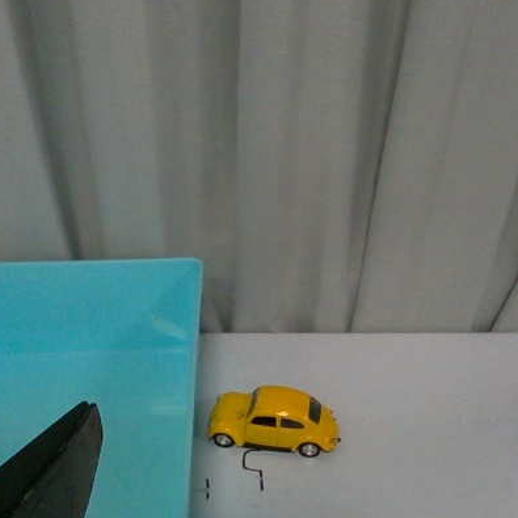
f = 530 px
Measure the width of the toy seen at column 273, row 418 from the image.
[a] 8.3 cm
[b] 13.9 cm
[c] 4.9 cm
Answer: c
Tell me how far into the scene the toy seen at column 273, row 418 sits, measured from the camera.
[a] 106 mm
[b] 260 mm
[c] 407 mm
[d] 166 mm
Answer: c
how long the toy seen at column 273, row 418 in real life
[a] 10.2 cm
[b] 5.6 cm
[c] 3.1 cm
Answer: a
